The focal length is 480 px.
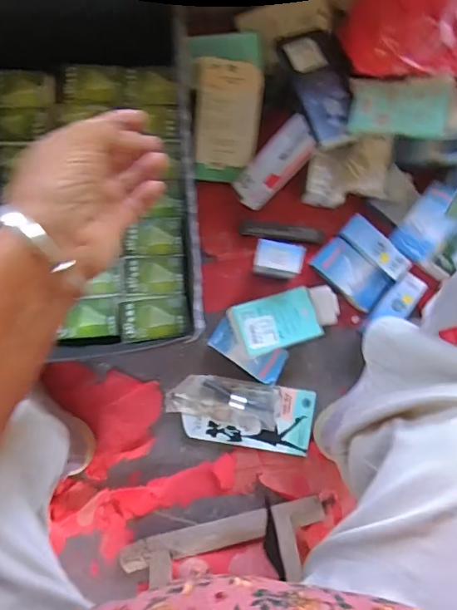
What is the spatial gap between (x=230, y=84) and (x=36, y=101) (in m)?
0.27

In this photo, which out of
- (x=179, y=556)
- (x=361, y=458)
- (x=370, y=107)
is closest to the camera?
(x=361, y=458)

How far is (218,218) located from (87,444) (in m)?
0.37

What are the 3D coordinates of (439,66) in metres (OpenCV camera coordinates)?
(0.252, -0.283, 0.574)

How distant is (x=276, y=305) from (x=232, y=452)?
224 millimetres

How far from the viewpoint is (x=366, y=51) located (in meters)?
0.59

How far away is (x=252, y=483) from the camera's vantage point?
691 mm

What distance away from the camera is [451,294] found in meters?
0.45

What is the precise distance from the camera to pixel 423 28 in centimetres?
53.8

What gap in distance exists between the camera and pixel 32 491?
0.36 m

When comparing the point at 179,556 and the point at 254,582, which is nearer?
the point at 254,582

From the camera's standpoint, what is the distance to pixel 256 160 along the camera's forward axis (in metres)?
0.67

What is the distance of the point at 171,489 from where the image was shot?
26.93 inches

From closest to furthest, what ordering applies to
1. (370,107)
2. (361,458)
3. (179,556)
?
1. (361,458)
2. (370,107)
3. (179,556)

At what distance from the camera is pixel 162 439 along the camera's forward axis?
2.241 ft

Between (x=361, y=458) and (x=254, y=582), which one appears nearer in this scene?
(x=254, y=582)

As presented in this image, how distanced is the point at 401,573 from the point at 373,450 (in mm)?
123

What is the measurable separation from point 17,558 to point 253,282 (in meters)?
0.48

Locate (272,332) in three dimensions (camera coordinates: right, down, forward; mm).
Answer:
(57, 35, 631)

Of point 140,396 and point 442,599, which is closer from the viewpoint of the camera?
point 442,599

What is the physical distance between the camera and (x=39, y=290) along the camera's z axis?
240mm

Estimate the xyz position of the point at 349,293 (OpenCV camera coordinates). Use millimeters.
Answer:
(171, -16, 682)

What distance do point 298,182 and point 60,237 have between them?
525 mm
